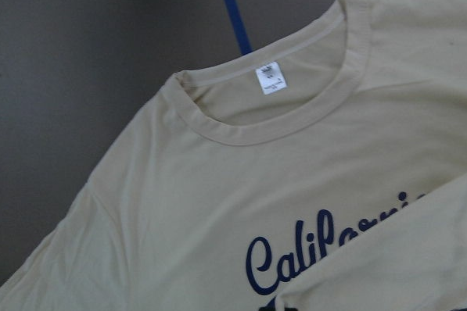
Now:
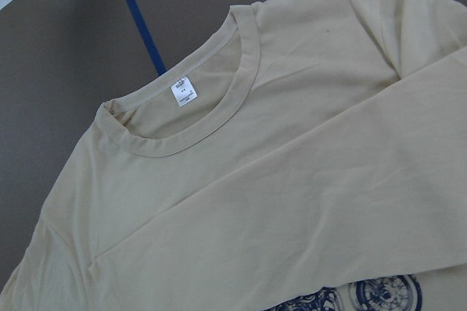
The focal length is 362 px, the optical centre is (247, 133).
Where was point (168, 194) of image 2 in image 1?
[238, 187]
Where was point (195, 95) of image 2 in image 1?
[283, 85]
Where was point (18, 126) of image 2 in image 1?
[66, 81]
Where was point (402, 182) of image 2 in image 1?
out of view
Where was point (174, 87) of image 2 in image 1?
[260, 71]
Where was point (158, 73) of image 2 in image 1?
[243, 52]
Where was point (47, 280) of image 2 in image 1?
[84, 253]
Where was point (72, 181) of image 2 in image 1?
[126, 154]
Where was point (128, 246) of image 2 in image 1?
[184, 234]
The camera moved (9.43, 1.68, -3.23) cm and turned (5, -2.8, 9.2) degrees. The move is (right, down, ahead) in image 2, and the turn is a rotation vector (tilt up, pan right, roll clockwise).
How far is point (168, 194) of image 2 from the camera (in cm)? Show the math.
Same point in image 1: (238, 187)
Lens distortion: small
With the camera's turn undone = (238, 187) rotated by (-5, 2.8, -9.2) degrees = (267, 219)
Shift in x = 267 - 168 = 99 px
Pixels from centre = 267 - 247 = 20 px
Depth = (focal length · move right - pixels from centre · move ahead) / shift = (362 · 9.43 - 20 · (-3.23)) / 99 = (3413.66 - (-64.6)) / 99 = 3478.26 / 99 = 35.1 cm
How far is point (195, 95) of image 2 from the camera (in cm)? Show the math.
Same point in image 1: (283, 85)
Lens distortion: small
With the camera's turn undone = (283, 85) rotated by (-5, 2.8, -9.2) degrees = (295, 110)
Shift in x = 295 - 195 = 100 px
Pixels from centre = 295 - 247 = 48 px
Depth = (focal length · move right - pixels from centre · move ahead) / shift = (362 · 9.43 - 48 · (-3.23)) / 100 = (3413.66 - (-155.04)) / 100 = 3568.7 / 100 = 35.7 cm
